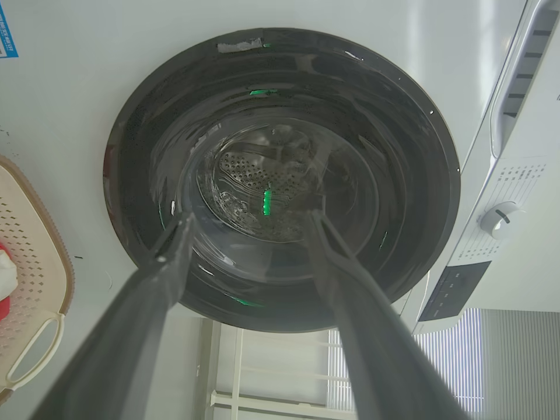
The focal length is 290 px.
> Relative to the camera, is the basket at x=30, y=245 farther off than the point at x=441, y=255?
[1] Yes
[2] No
[2]
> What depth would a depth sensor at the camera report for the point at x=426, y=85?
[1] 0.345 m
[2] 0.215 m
[1]
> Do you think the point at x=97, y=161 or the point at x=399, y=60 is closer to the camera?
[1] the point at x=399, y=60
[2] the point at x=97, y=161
[1]
